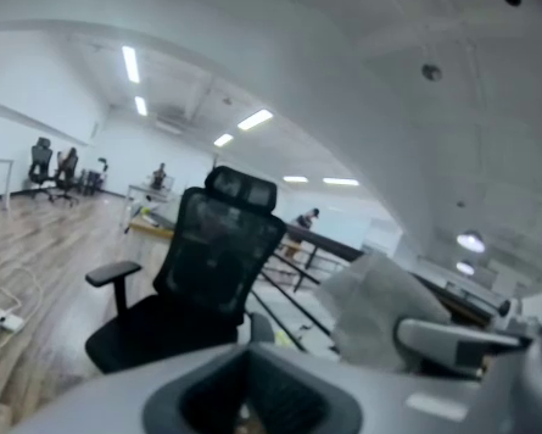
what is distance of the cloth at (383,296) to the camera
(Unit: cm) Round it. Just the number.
15
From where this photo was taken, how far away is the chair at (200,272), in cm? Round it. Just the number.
76
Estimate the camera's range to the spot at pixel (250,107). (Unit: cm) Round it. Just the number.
409
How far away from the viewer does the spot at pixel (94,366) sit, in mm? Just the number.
450
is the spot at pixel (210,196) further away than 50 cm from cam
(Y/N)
Y
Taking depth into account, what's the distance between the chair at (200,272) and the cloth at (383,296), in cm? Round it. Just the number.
76
